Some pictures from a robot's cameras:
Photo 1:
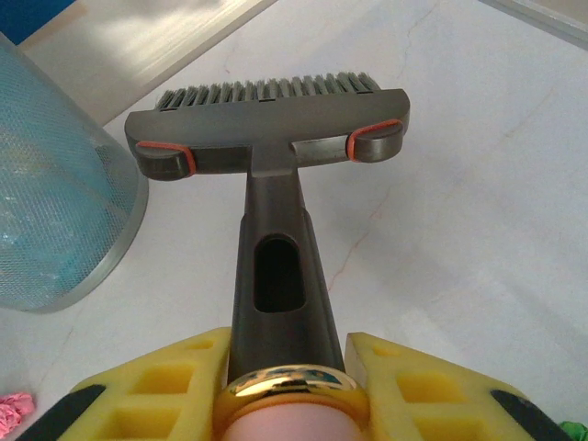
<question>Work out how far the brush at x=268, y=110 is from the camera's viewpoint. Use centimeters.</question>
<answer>Somewhere near 17.1 cm.</answer>
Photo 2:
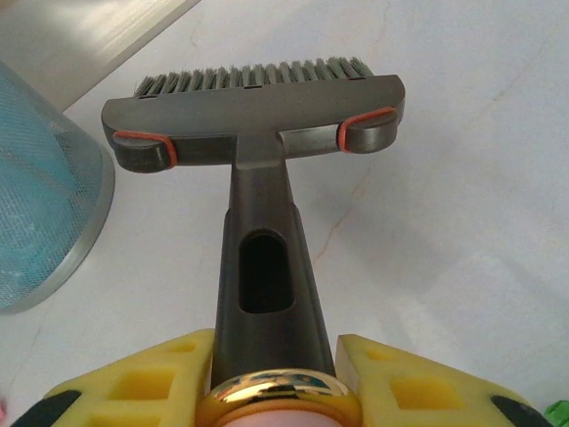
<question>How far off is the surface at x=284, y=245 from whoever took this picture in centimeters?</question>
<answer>The depth is 9.3 cm.</answer>
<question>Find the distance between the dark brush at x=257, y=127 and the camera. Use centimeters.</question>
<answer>Looks like 15.0 cm.</answer>
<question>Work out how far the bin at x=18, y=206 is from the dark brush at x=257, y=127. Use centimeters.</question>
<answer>Approximately 25.9 cm.</answer>
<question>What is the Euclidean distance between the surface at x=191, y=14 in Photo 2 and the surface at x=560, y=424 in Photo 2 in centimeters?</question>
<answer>My estimate is 54.5 cm.</answer>
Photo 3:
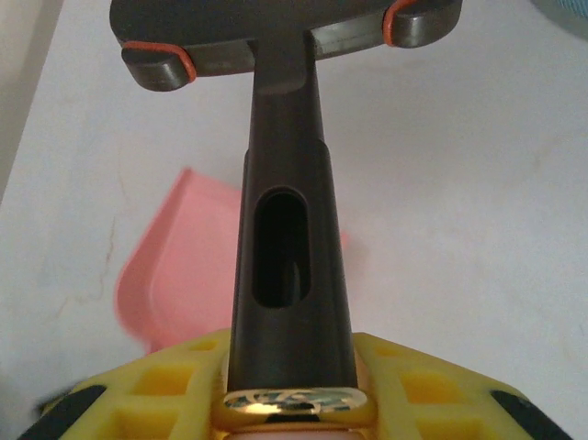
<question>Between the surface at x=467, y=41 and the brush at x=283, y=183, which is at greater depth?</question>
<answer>Farther: the surface at x=467, y=41</answer>
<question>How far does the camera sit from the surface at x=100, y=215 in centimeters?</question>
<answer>Roughly 38.1 cm from the viewpoint.</answer>
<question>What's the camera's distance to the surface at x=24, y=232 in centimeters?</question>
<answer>42.2 cm from the camera.</answer>
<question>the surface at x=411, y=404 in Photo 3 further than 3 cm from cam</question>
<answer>yes</answer>
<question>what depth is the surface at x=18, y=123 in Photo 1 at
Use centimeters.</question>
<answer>Looks like 27.5 cm.</answer>
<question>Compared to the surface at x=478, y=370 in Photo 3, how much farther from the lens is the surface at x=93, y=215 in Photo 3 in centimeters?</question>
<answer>Around 14.9 cm deeper.</answer>
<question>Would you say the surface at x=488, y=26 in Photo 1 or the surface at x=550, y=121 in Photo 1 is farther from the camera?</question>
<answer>That's the surface at x=488, y=26 in Photo 1.</answer>
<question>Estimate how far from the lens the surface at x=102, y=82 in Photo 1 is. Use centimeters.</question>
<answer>Roughly 51.7 cm from the viewpoint.</answer>
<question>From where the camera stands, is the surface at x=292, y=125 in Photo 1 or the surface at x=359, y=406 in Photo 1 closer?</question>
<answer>The surface at x=359, y=406 in Photo 1 is closer.</answer>
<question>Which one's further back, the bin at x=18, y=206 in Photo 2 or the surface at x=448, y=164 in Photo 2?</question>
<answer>The bin at x=18, y=206 in Photo 2 is more distant.</answer>
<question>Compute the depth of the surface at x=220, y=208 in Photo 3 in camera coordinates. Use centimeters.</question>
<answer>That's 27.8 cm.</answer>
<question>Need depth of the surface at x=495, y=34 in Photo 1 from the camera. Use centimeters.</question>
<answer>That's 31.9 cm.</answer>
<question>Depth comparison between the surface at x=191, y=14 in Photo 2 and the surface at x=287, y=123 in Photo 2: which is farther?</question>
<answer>Probably the surface at x=191, y=14 in Photo 2.</answer>
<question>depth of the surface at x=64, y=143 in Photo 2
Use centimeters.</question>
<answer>35.2 cm, roughly.</answer>
